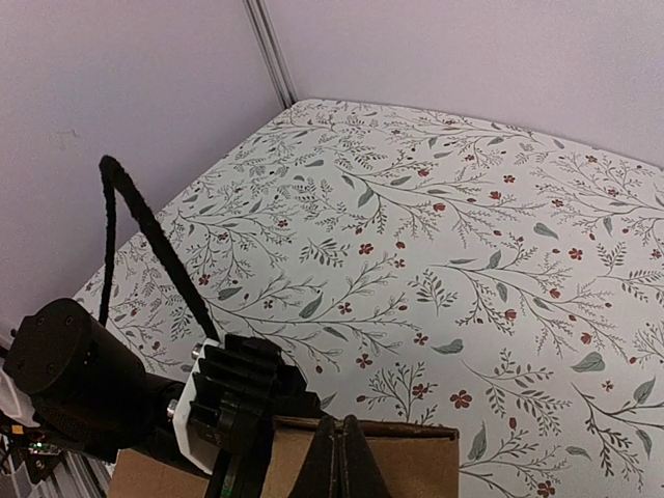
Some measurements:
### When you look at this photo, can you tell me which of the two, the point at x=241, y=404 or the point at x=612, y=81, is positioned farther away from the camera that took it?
the point at x=612, y=81

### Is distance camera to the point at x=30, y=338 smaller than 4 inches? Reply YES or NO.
NO

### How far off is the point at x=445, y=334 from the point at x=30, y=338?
12.3 inches

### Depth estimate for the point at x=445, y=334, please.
11.9 inches

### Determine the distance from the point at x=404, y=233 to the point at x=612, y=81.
14.5 inches

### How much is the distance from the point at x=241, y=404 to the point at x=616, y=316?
13.3 inches

